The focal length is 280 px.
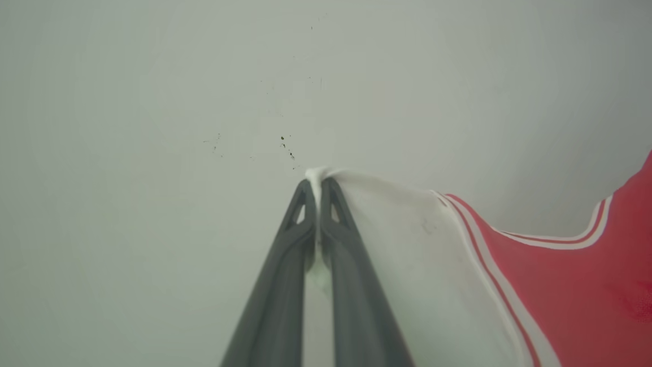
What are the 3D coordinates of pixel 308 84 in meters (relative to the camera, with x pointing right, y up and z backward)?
(-0.026, 0.146, -0.401)

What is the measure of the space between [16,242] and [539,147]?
783 millimetres

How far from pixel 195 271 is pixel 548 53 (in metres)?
0.643

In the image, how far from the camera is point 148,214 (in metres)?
0.376

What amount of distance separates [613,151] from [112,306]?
0.829 meters

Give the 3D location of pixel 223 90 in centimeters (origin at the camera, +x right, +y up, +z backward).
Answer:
(-14.8, 13.4, -39.1)

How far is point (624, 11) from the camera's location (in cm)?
44.5

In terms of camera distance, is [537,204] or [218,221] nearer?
[218,221]

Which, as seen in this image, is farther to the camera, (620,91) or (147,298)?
(620,91)

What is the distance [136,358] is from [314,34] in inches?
21.15

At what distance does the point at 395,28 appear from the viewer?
0.435m

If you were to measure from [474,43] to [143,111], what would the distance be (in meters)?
0.513

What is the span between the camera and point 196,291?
1.284 feet

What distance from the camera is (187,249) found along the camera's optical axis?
0.384 meters

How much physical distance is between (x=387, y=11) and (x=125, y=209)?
19.29 inches

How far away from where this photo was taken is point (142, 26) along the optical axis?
0.370 metres

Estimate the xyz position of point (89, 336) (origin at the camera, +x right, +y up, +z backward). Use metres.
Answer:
(-0.327, -0.212, -0.379)

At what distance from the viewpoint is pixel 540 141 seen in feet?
1.437

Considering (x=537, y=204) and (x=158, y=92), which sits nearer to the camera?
(x=158, y=92)

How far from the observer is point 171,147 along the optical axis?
15.33 inches

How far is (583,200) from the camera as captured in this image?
45.8 cm
